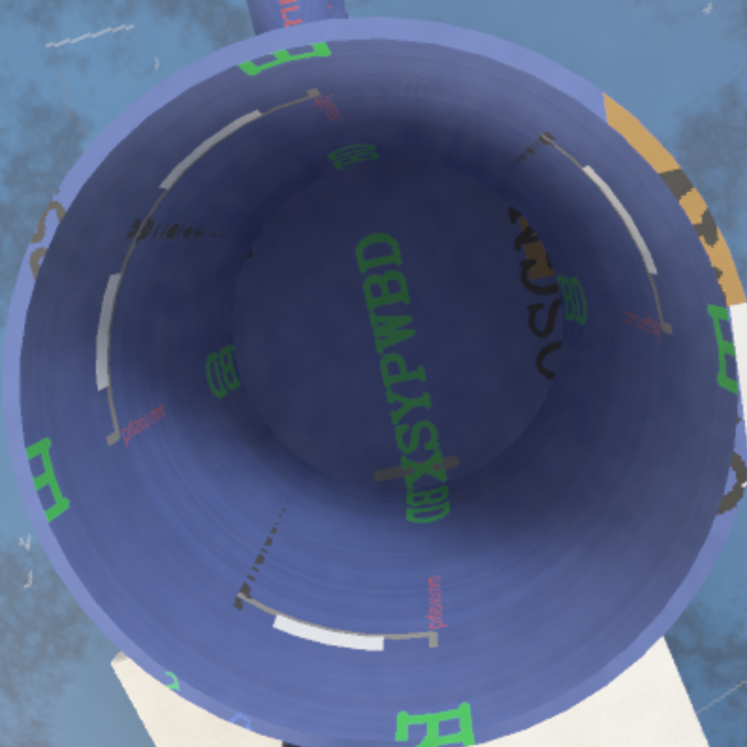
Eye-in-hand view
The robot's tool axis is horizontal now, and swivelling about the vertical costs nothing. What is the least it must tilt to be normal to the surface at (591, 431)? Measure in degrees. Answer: approximately 3°
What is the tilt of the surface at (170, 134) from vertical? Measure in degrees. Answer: approximately 0°
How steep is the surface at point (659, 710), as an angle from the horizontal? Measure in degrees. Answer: approximately 0°
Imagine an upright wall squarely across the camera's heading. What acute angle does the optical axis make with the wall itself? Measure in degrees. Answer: approximately 11°
